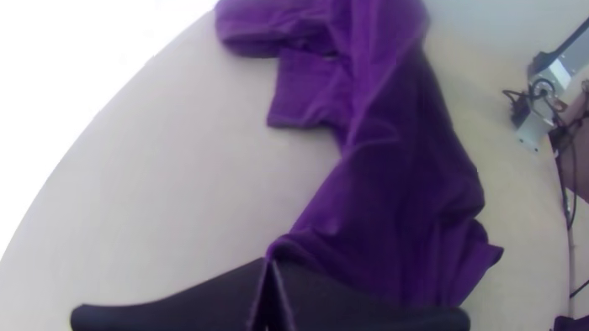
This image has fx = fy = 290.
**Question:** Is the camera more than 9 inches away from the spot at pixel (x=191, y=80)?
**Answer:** yes

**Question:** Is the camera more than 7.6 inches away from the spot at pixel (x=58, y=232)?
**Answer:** yes

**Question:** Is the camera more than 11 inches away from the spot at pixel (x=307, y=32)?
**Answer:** yes

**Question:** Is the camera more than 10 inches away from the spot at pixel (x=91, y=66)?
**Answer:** yes

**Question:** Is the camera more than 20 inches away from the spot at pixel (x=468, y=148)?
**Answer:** no

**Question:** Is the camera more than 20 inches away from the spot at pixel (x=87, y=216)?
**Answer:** no

